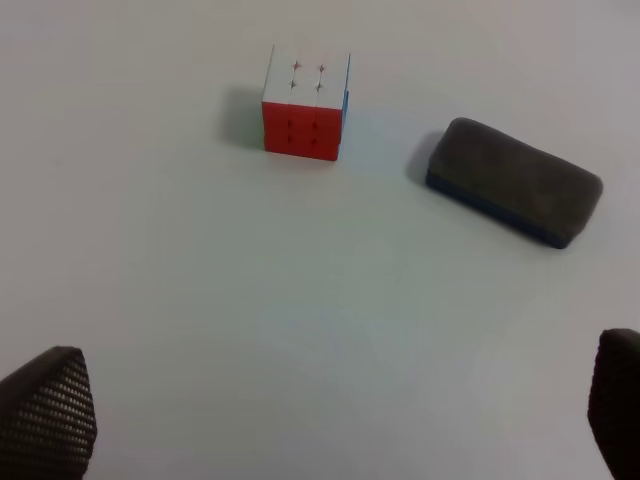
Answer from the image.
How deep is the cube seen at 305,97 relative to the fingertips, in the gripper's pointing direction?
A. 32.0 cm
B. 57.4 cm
A
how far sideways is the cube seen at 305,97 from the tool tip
Left 1.2 cm
